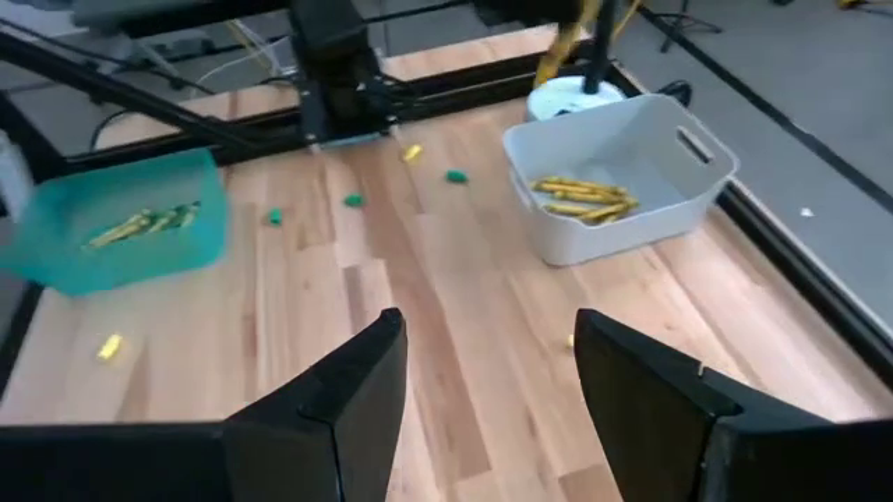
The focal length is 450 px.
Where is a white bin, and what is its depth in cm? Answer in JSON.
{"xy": [634, 144], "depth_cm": 52.1}
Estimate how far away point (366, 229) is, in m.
0.50
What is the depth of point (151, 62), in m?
2.45
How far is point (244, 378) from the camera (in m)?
0.40
